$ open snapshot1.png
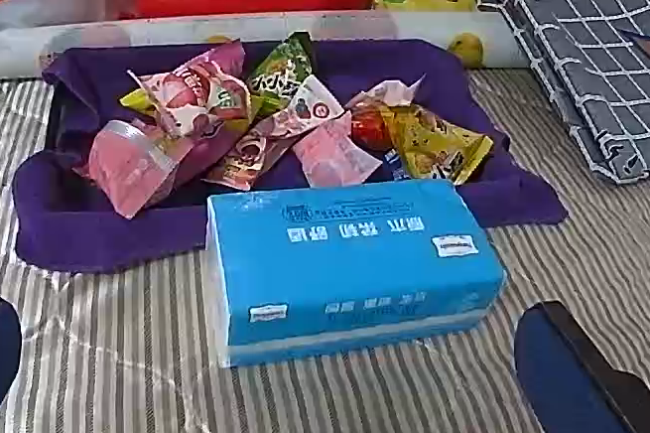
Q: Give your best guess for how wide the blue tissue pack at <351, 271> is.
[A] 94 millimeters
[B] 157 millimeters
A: A
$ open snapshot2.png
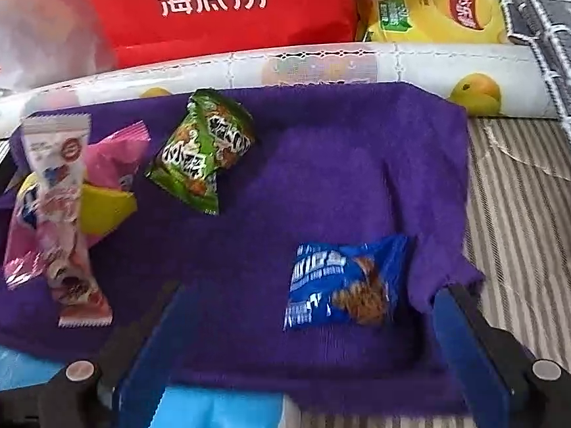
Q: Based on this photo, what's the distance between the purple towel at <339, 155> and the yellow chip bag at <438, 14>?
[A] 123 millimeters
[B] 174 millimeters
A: B
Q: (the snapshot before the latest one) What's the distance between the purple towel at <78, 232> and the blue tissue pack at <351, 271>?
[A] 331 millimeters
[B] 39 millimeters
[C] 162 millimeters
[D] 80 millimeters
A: C
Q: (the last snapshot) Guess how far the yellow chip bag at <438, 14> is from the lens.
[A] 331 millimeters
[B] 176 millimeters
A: A
